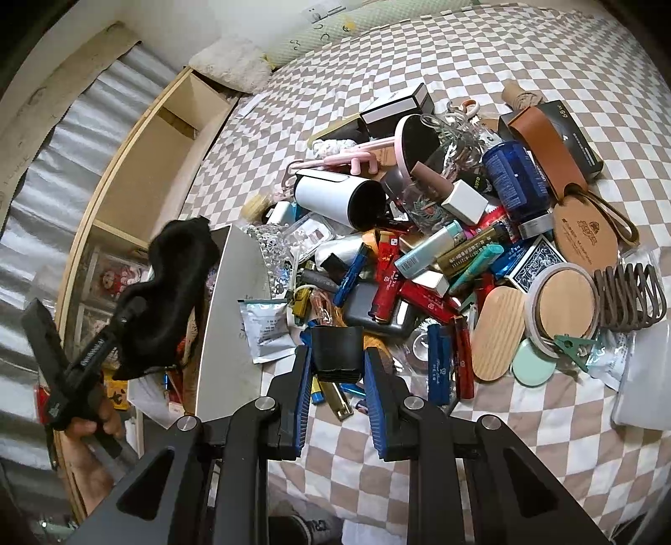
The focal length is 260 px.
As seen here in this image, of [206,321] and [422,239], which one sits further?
[206,321]

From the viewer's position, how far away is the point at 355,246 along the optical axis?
30.8 centimetres

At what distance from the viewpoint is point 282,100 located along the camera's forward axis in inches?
24.93

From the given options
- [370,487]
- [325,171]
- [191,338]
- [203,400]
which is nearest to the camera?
[370,487]

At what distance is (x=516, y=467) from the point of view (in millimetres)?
46

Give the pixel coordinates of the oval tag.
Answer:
(584,239)

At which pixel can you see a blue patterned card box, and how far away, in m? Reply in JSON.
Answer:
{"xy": [534, 262], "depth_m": 0.190}

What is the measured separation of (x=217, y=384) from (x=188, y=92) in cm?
110.4

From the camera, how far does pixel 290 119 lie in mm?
564

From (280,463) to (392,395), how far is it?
0.308 m

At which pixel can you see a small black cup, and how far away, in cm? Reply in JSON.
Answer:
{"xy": [336, 349], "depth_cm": 11.6}

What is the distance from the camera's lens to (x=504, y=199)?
0.195 meters

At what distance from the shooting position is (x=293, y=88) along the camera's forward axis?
2.097 ft

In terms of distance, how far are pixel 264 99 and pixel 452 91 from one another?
2.165ft

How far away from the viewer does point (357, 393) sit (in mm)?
267

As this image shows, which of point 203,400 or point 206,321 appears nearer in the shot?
point 203,400

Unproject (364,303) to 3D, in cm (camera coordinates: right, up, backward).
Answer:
(2.9, -1.7, -28.2)

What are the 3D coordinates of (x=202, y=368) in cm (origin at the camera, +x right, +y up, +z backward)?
(-16.1, -9.5, -26.8)

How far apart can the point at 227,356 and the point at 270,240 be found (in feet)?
0.544

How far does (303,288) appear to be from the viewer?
347 millimetres
